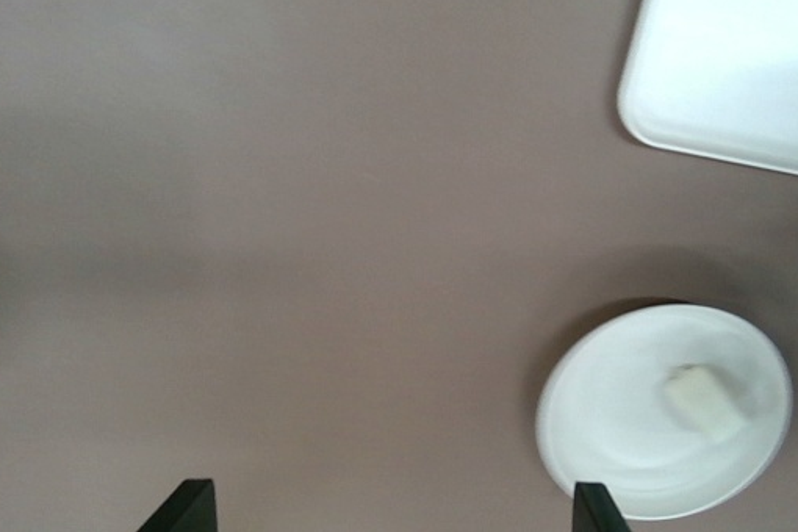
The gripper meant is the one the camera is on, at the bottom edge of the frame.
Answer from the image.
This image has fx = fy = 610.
(1) Which way is the plate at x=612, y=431 from the gripper, left or right?
[A] left
[B] right
Solution: B
(2) quick check: the bun left or right of the tool tip
[A] left
[B] right
Solution: B
(3) Suppose you drive the end effector forward by 30 in. Would you still come up short of the bun?
[A] No
[B] Yes
Solution: A
